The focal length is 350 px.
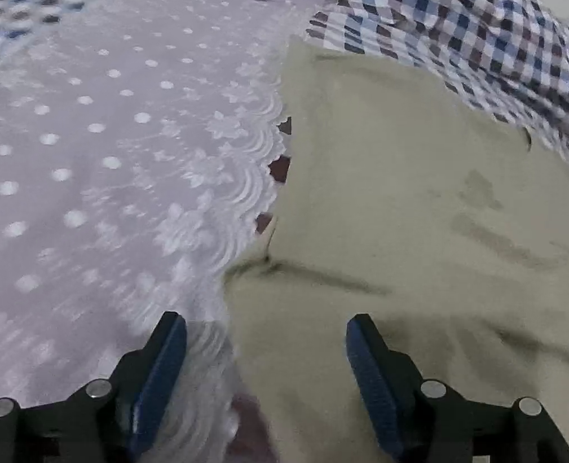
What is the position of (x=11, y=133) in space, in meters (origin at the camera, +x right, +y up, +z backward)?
(-0.161, 0.059, -0.154)

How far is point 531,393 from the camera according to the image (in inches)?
5.83

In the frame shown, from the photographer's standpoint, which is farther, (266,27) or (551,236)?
(266,27)

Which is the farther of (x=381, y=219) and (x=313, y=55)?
(x=313, y=55)

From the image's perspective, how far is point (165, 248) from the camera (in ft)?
0.487

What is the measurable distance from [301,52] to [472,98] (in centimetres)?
28.7

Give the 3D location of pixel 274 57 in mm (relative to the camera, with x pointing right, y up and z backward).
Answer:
(-7, 161, -293)

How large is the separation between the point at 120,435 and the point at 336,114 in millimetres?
247

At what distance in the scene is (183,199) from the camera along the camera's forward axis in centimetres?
16.9

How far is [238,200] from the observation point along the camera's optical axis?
17.9 cm

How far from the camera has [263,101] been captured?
24.3cm

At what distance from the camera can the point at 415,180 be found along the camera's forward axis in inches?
9.09

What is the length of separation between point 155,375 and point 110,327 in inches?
1.71

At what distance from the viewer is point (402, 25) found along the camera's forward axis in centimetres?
49.2

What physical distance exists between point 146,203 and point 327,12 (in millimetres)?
432

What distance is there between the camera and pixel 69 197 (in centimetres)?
14.6

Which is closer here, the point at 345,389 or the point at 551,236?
the point at 345,389

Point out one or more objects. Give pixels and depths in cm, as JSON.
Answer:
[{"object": "bed", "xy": [44, 180], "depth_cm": 14.6}]
